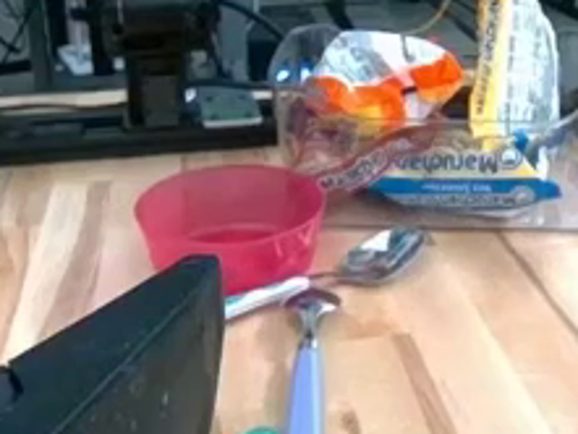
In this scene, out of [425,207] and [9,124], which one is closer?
[425,207]

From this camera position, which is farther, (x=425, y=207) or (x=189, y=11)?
(x=189, y=11)

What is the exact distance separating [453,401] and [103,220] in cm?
30.4

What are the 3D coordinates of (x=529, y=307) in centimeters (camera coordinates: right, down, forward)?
(14.4, 5.4, 50.1)

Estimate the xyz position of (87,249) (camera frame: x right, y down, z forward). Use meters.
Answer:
(-0.132, 0.021, 0.591)

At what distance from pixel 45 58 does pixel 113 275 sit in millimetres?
2544

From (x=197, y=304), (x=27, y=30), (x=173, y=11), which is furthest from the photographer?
(x=27, y=30)

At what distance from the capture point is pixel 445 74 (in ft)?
1.864

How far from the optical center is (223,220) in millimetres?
598

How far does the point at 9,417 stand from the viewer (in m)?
0.069

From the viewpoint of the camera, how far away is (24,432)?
0.067 m

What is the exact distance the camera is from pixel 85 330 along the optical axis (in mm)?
86

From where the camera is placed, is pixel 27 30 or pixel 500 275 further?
pixel 27 30

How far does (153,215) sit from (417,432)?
0.769ft

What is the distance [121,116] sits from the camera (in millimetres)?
770

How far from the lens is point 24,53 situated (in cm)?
317.2

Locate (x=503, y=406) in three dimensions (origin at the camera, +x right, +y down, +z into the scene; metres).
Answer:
(0.107, 0.094, 0.422)

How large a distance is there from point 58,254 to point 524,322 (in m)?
0.304

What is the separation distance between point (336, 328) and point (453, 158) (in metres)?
0.164

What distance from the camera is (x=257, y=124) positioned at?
2.402ft

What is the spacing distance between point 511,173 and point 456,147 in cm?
4.2

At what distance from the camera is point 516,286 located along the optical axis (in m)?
0.523

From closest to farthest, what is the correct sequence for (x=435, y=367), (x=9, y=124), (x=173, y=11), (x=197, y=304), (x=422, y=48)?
(x=197, y=304) → (x=435, y=367) → (x=422, y=48) → (x=173, y=11) → (x=9, y=124)
